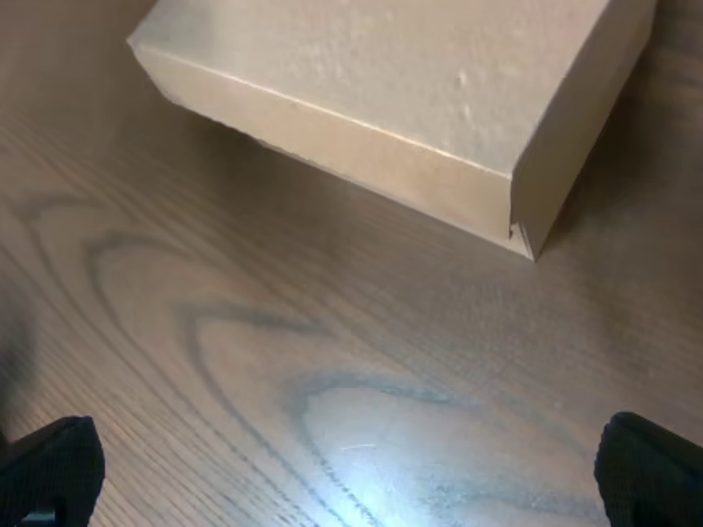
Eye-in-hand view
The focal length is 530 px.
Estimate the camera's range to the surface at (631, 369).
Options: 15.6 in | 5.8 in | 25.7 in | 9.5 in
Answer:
9.5 in
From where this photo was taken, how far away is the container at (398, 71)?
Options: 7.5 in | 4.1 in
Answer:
7.5 in
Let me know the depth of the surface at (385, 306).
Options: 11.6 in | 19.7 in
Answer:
11.6 in
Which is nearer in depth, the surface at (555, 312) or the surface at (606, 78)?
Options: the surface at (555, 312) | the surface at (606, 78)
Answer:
the surface at (606, 78)
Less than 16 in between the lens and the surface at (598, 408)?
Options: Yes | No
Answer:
Yes
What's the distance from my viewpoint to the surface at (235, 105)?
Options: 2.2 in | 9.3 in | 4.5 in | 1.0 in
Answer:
9.3 in
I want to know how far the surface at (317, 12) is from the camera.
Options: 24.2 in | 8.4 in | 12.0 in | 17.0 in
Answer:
8.4 in
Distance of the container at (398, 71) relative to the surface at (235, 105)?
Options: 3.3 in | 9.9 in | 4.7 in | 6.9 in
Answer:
3.3 in
